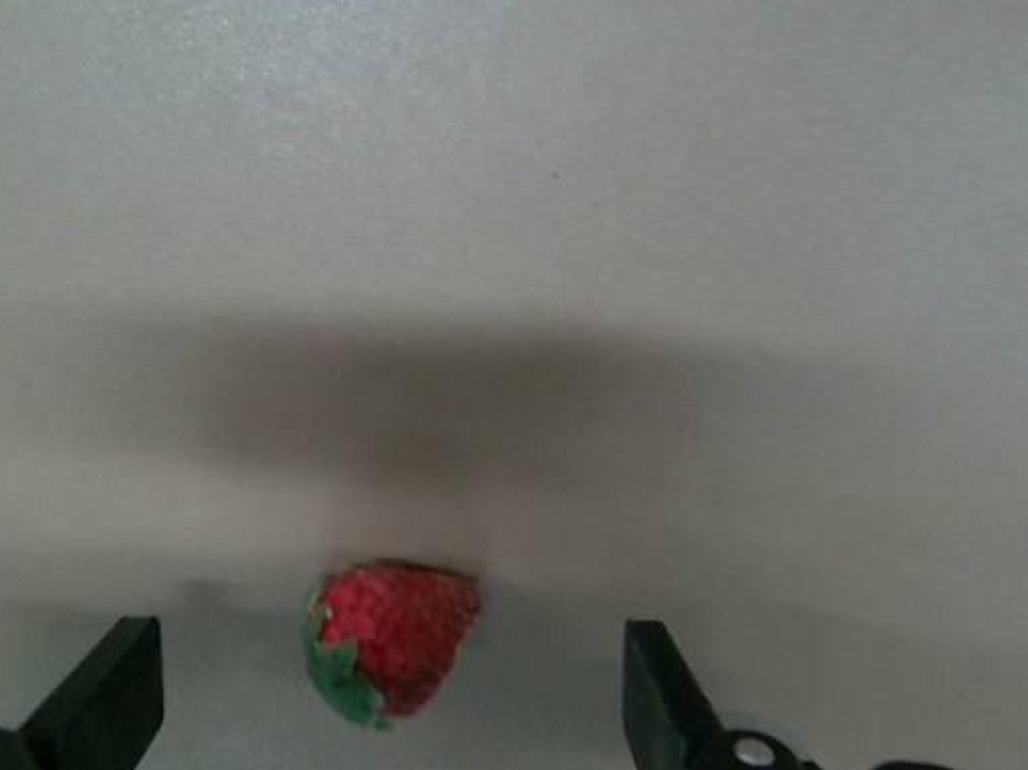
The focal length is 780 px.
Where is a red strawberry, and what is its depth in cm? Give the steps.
Pixel: (386, 625)
Edge pixels: (340, 712), (416, 565)
Size in pixels = √((416 − 340)² + (712 − 565)²) = 165 px
Actual size ≈ 3.2 cm
Distance = focal length × actual size / size in pixels = 780 × 3.2 / 165 = 15.1 cm
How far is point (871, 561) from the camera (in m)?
0.176
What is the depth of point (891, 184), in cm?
16.1
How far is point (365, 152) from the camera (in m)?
0.156
